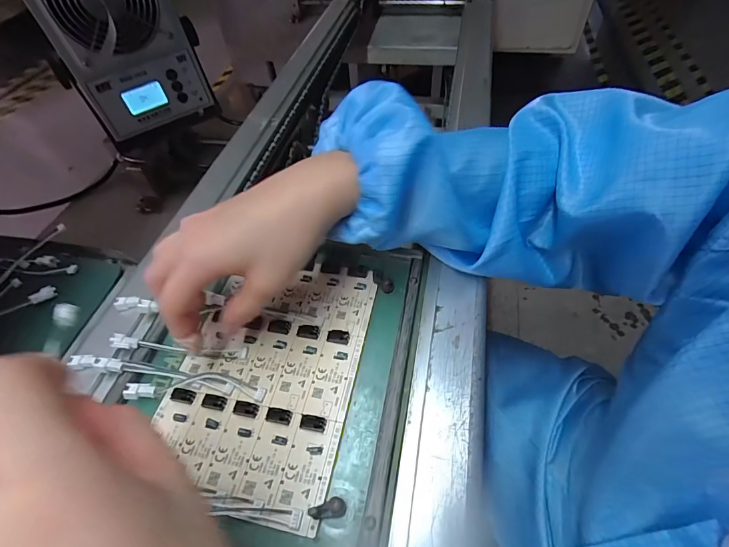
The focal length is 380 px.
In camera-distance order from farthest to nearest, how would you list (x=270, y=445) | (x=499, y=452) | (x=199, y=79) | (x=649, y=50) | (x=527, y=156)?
(x=649, y=50), (x=199, y=79), (x=499, y=452), (x=527, y=156), (x=270, y=445)

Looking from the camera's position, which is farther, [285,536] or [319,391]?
[319,391]

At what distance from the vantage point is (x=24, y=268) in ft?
1.18

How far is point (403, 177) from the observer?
0.23m

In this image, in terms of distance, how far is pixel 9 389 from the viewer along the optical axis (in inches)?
4.48

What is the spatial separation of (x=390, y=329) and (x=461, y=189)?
119 millimetres

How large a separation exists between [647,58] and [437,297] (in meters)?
2.08

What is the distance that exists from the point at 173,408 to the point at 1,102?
2708 mm

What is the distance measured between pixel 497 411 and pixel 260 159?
0.41m

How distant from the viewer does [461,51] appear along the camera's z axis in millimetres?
814

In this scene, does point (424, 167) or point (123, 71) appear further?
point (123, 71)

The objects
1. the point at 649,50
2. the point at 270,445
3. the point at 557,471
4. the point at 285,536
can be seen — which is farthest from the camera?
the point at 649,50

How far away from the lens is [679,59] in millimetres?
1698

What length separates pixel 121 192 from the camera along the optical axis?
59.1cm

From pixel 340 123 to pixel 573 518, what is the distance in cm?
40.7

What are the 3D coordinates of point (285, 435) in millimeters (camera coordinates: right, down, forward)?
(-52, 107, 254)

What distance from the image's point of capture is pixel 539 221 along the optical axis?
1.071 feet

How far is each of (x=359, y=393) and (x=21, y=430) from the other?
0.630 feet

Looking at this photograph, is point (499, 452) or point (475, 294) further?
point (499, 452)

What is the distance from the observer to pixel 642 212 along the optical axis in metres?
0.24

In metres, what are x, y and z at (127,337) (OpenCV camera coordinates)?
(-0.178, 0.048, 0.287)

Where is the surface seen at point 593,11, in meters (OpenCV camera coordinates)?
(1.057, -1.208, 1.762)

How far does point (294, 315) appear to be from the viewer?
1.007 feet
